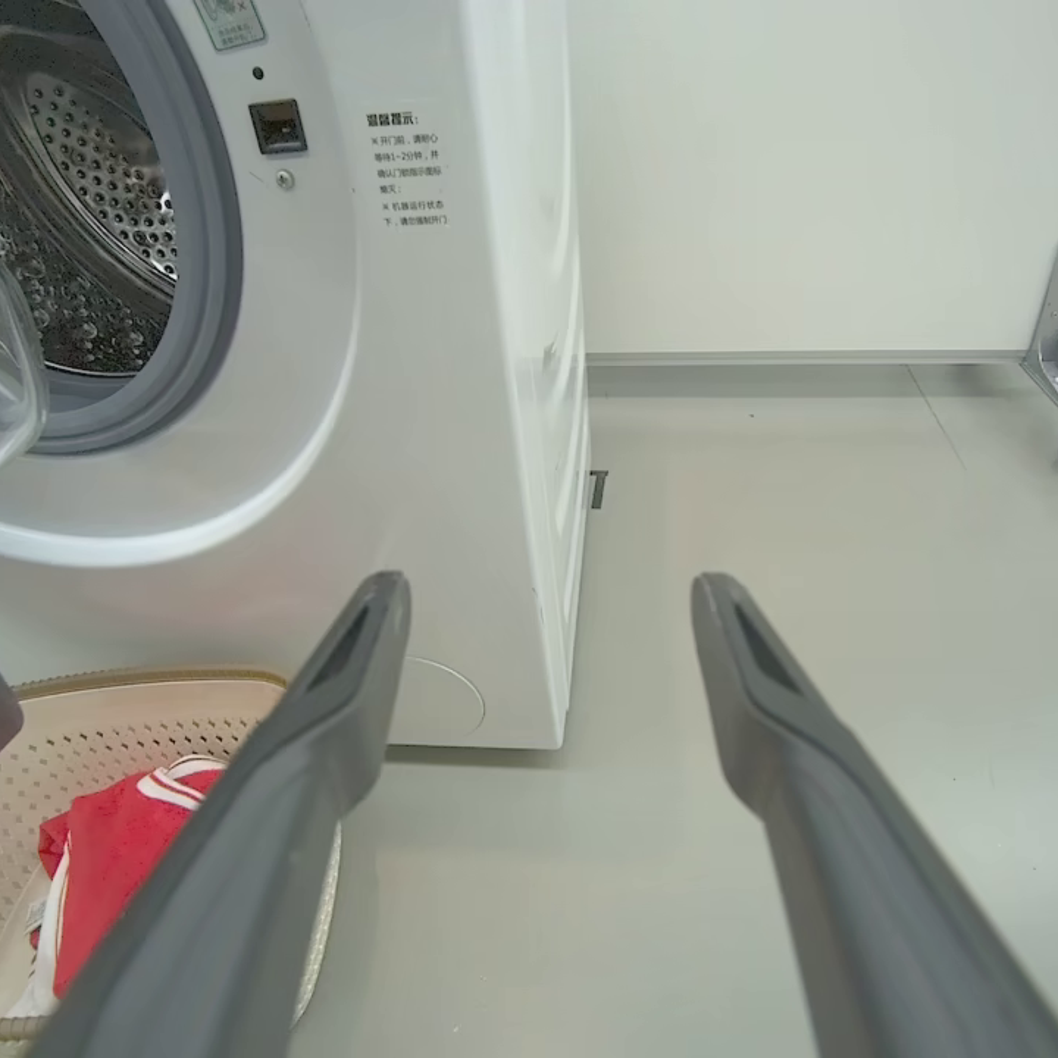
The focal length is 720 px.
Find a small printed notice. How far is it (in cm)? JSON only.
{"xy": [407, 144], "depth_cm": 29.8}
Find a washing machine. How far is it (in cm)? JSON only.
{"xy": [257, 178], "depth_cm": 33.0}
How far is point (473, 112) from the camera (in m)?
0.29
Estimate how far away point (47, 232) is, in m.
0.72
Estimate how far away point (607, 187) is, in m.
0.84
